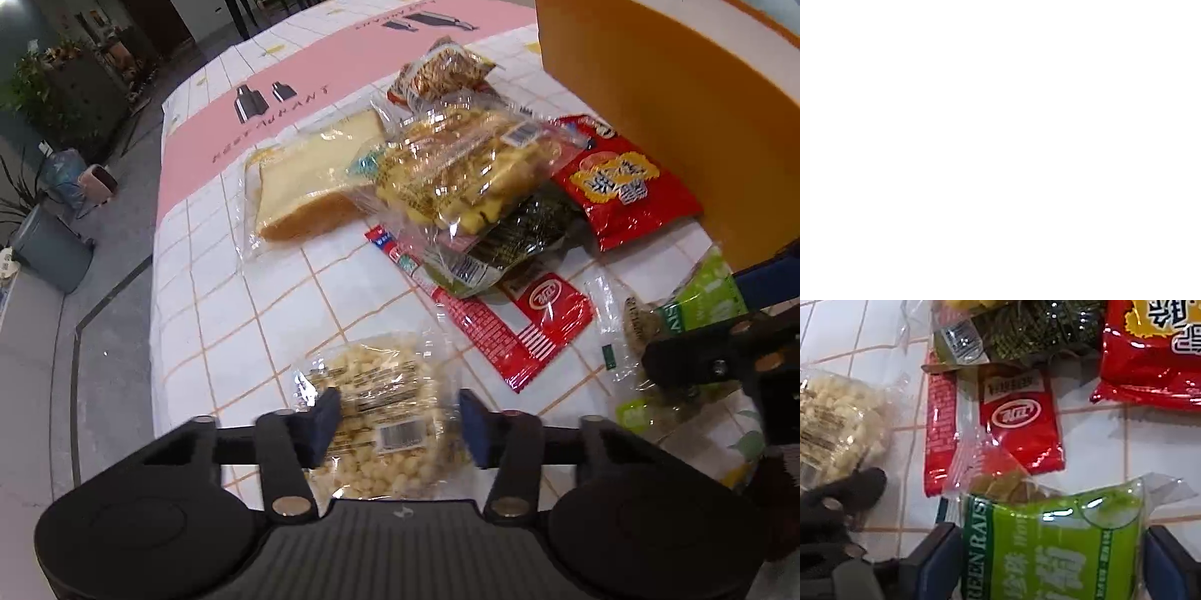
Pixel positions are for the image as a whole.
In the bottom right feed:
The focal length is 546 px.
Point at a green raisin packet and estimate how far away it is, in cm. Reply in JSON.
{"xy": [1055, 572], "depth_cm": 12.9}
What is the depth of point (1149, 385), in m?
0.197
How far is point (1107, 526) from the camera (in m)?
0.127
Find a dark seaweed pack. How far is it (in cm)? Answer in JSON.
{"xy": [1048, 325], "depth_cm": 21.5}
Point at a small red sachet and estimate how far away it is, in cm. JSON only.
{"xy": [1019, 419], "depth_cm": 22.3}
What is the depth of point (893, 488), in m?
0.235
